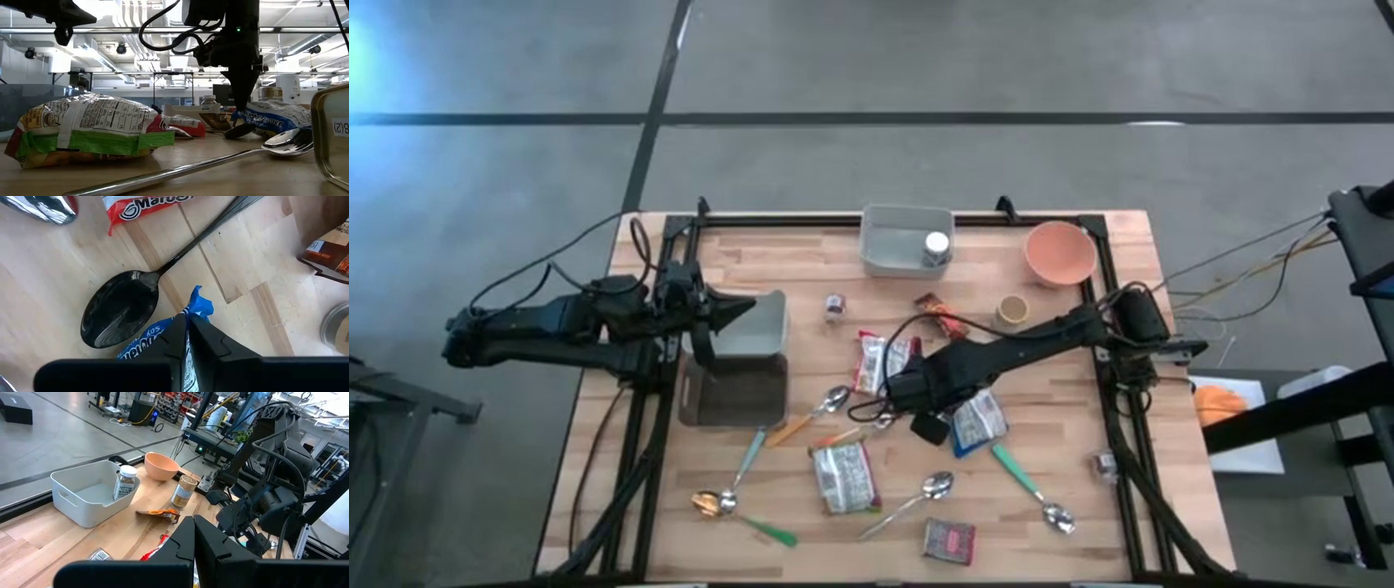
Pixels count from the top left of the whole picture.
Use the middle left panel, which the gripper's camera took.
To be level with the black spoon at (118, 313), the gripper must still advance 1.2 in.
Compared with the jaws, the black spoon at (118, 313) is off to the left.
